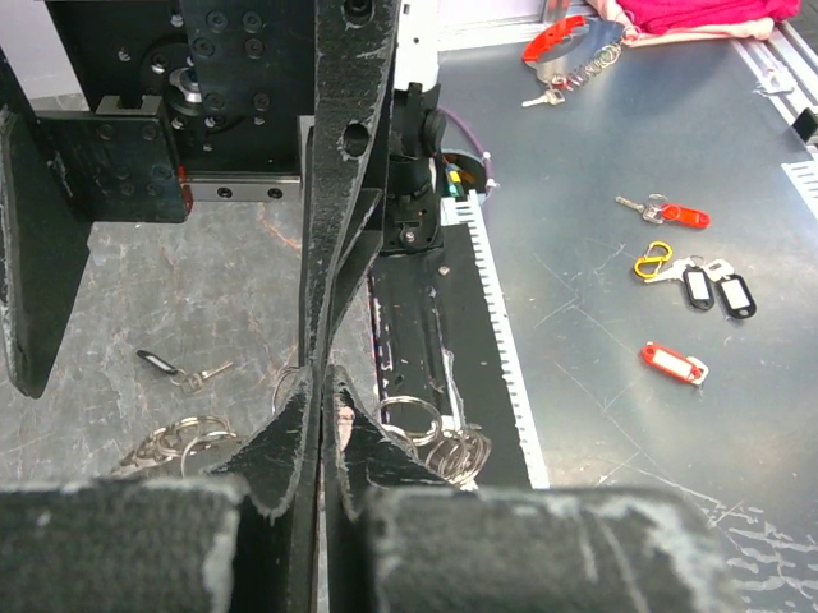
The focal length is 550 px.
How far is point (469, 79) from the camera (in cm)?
73.7
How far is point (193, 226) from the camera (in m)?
0.647
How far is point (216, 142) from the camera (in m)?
0.198
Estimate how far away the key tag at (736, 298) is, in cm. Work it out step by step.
Physical size ≈ 6.5 cm
Opposite edges: (718, 260), (746, 319)
Size in the image = √((746 − 718)² + (319 − 260)²) = 65 px
Distance from the camera = focal length × physical size ÷ size in the image = 550 × 6.5 ÷ 65 = 55.0 cm
